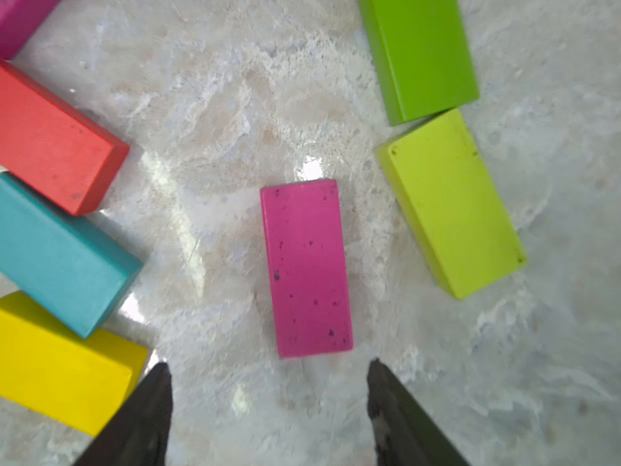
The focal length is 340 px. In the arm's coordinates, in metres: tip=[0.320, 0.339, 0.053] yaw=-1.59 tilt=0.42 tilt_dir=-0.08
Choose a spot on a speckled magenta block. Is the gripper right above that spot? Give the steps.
Speckled magenta block: at (306, 267)
Going straight down, the gripper lands at: (274, 331)
Offset right in the picture ≈ 0.012 m
Offset up in the picture ≈ 0.023 m
Picture right, in the arm's axes = (cos(yaw), sin(yaw)) = (cos(-1.59), sin(-1.59)) = (-0.019, -1.000)
Picture up, in the arm's axes = (-sin(yaw), cos(yaw)) = (1.000, -0.019)
Move = offset right × picture right + offset up × picture up = 0.012 × (-0.019, -1.000) + 0.023 × (1.000, -0.019) = (0.023, -0.012) m
New position = tip + move = (0.320, 0.339) + (0.023, -0.012) = (0.343, 0.327) m
Length of the move = √(0.023² + (-0.012)²) = 0.026 m
Lined up (within 0.02 m)? 0.026 ≥ 0.02, so no
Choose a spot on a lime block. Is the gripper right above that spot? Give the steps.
Lime block: at (449, 204)
Going straight down, the gripper lands at: (274, 331)
Offset right in the picture ≈ 0.063 m
Offset up in the picture ≈ 0.045 m
Picture right, in the arm's axes = (cos(yaw), sin(yaw)) = (cos(-1.59), sin(-1.59)) = (-0.019, -1.000)
Picture up, in the arm's axes = (-sin(yaw), cos(yaw)) = (1.000, -0.019)
Move = offset right × picture right + offset up × picture up = 0.063 × (-0.019, -1.000) + 0.045 × (1.000, -0.019) = (0.044, -0.064) m
New position = tip + move = (0.320, 0.339) + (0.044, -0.064) = (0.364, 0.275) m
Length of the move = √(0.044² + (-0.064)²) = 0.078 m
Lined up (within 0.02 m)? 0.078 ≥ 0.02, so no
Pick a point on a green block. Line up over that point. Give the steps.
Green block: at (412, 24)
Going straight down, the gripper lands at: (274, 331)
Offset right in the picture ≈ 0.048 m
Offset up in the picture ≈ 0.104 m
Picture right, in the arm's axes = (cos(yaw), sin(yaw)) = (cos(-1.59), sin(-1.59)) = (-0.019, -1.000)
Picture up, in the arm's axes = (-sin(yaw), cos(yaw)) = (1.000, -0.019)
Move = offset right × picture right + offset up × picture up = 0.048 × (-0.019, -1.000) + 0.104 × (1.000, -0.019) = (0.103, -0.050) m
New position = tip + move = (0.320, 0.339) + (0.103, -0.050) = (0.423, 0.289) m
Length of the move = √(0.103² + (-0.050)²) = 0.114 m
Lined up already (within 0.02 m)? 0.114 ≥ 0.02, so no
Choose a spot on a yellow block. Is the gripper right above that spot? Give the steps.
Yellow block: at (50, 361)
Going straight down, the gripper lands at: (274, 331)
Offset right in the picture ≈ -0.083 m
Offset up in the picture ≈ -0.011 m
Picture right, in the arm's axes = (cos(yaw), sin(yaw)) = (cos(-1.59), sin(-1.59)) = (-0.019, -1.000)
Picture up, in the arm's axes = (-sin(yaw), cos(yaw)) = (1.000, -0.019)
Move = offset right × picture right + offset up × picture up = -0.083 × (-0.019, -1.000) + (-0.011) × (1.000, -0.019) = (-0.009, 0.083) m
New position = tip + move = (0.320, 0.339) + (-0.009, 0.083) = (0.311, 0.422) m
Length of the move = √((-0.009)² + 0.083²) = 0.083 m
Lined up (within 0.02 m)? 0.083 ≥ 0.02, so no
